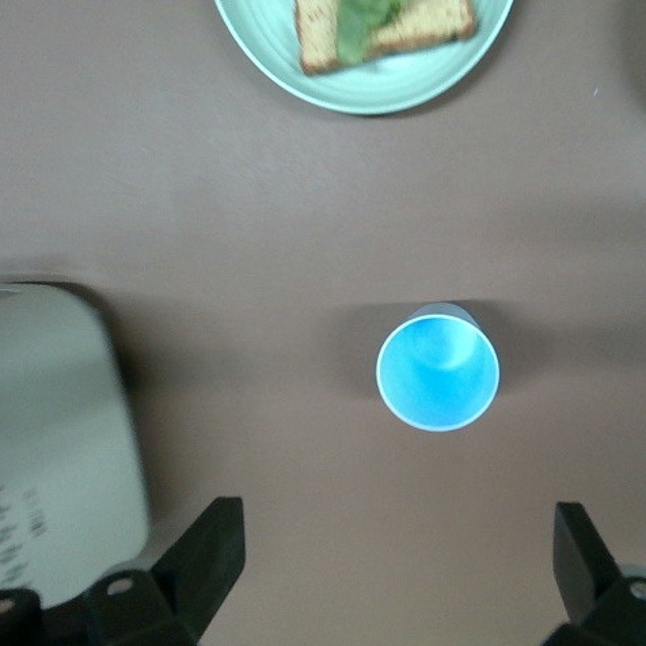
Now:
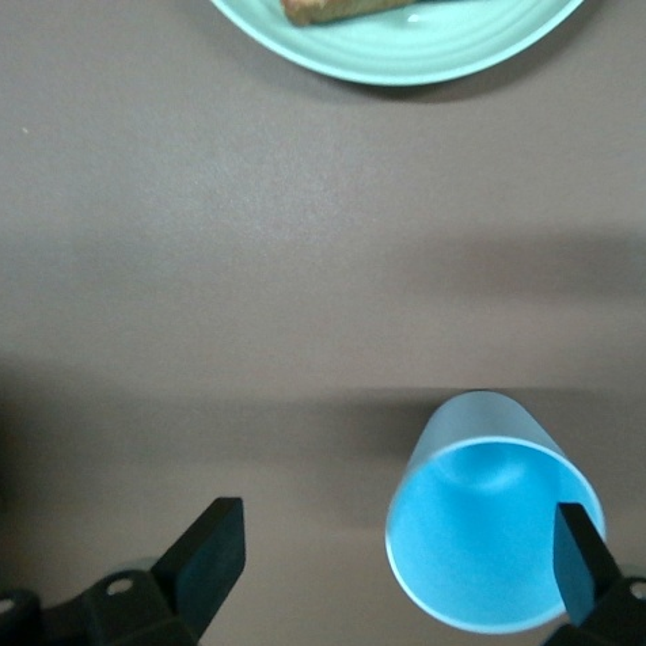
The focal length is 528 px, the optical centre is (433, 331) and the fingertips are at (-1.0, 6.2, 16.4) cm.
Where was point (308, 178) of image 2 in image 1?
[322, 171]
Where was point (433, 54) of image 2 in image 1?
[395, 90]
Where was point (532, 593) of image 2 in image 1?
[469, 409]
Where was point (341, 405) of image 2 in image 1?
[350, 316]
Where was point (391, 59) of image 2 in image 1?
[370, 94]
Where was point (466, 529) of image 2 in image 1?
[432, 385]
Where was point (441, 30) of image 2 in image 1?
[399, 74]
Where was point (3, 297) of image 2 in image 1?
[131, 257]
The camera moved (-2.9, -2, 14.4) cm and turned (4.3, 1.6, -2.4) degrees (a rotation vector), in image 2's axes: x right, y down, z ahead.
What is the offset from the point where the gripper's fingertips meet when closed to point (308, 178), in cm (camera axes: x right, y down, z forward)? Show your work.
In image 1: (322, 171)
Lens distortion: small
With the camera's turn undone = (322, 171) rotated by (-4.3, -1.6, 2.4) degrees = (315, 208)
Disparity in y = 208 - 178 = 30 px
Pixels from centre = 208 - 331 = -123 px
Depth = (focal length * move down - pixels from centre * move ahead) / disparity = (528 * (-2) - (-123) * 14.4) / 30 = (-1056 - (-1771.2)) / 30 = 715.2 / 30 = 23.8 cm
Right of the camera = (x - centre x) * depth / focal length = (308 - 433) * 23.8 / 528 = -5.6 cm
Down from the camera = (y - centre y) * depth / focal length = (178 - 331) * 23.8 / 528 = -6.9 cm
From the fingertips = (right, down, depth) - fingertips = (-5.6, -6.9, 23.8) - (-1.0, 6.2, 16.4) = (-4.6, -13.1, 7.4) cm
Between the fingers? no
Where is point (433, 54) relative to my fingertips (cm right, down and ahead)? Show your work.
In image 1: (395, 90)
Lens distortion: small
With the camera's turn undone = (395, 90) rotated by (-4.3, -1.6, 2.4) degrees = (391, 134)
Disparity in y = 134 - 54 = 80 px
Pixels from centre = 134 - 331 = -197 px
Depth = (focal length * move down - pixels from centre * move ahead) / disparity = (528 * (-2) - (-197) * 14.4) / 80 = (-1056 - (-2836.8)) / 80 = 1780.8 / 80 = 22.3 cm
Right of the camera = (x - centre x) * depth / focal length = (433 - 433) * 22.3 / 528 = 0.0 cm
Down from the camera = (y - centre y) * depth / focal length = (54 - 331) * 22.3 / 528 = -11.7 cm
From the fingertips = (right, down, depth) - fingertips = (0.0, -11.7, 22.3) - (-1.0, 6.2, 16.4) = (1.0, -17.9, 5.9) cm
Between the fingers? no
